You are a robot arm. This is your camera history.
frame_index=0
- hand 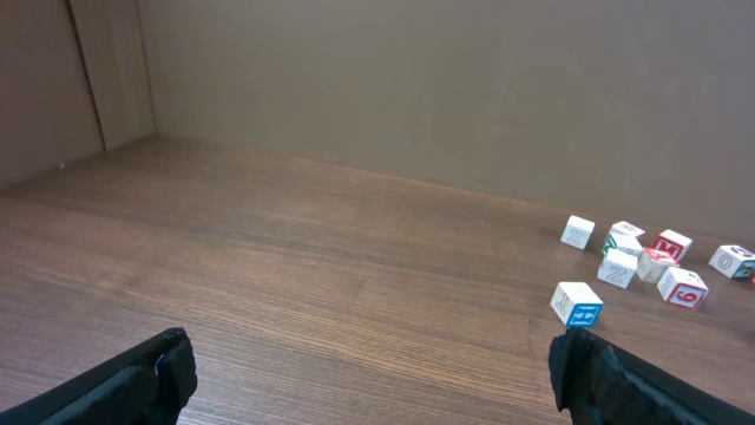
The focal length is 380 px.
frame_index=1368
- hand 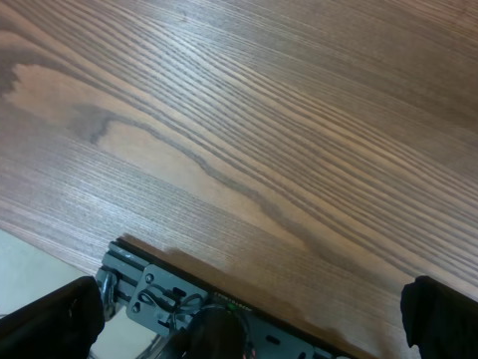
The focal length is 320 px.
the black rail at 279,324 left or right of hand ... right
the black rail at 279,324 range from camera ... 33.5 centimetres
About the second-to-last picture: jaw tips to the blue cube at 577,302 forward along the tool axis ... 21.2 centimetres
